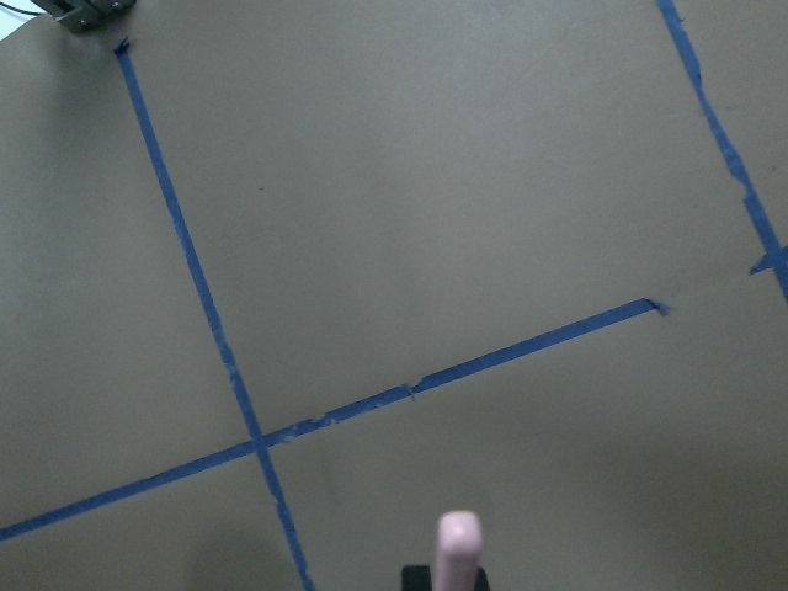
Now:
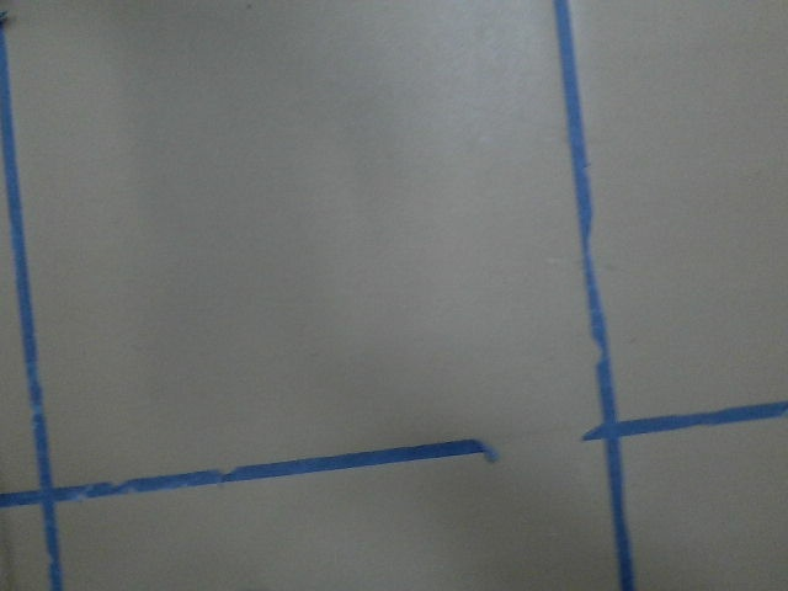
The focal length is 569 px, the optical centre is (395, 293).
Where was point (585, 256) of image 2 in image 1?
[705, 103]
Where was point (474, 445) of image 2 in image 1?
[645, 303]
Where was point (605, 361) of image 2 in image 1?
[751, 195]
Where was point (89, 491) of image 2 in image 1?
[295, 431]
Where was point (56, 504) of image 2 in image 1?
[269, 449]
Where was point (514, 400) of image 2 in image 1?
[671, 253]
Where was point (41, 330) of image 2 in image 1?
[222, 299]
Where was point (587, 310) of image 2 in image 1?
[721, 152]
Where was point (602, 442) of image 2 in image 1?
[770, 271]
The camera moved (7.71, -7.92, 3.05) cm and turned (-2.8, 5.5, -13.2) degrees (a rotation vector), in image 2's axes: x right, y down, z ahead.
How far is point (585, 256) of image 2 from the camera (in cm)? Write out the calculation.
Same point in image 1: (705, 103)
Lens distortion: small
Corrected for the turn = (705, 103) rotated by (2.8, -5.5, 13.2) degrees = (678, 150)
Disparity in y = 150 - 256 = -106 px
Pixels from centre = 150 - 293 = -143 px
Depth = (focal length * move down - pixels from centre * move ahead) / disparity = (569 * (-7.92) - (-143) * 3.05) / (-106) = (-4506.48 - (-436.15)) / (-106) = -4070.33 / (-106) = 38.4 cm
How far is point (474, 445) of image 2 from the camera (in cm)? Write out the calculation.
Same point in image 1: (645, 303)
Lens distortion: small
Corrected for the turn = (645, 303) rotated by (2.8, -5.5, 13.2) degrees = (577, 324)
Disparity in y = 324 - 445 = -121 px
Pixels from centre = 324 - 293 = 31 px
Depth = (focal length * move down - pixels from centre * move ahead) / disparity = (569 * (-7.92) - 31 * 3.05) / (-121) = (-4506.48 - 94.55) / (-121) = -4601.03 / (-121) = 38.0 cm
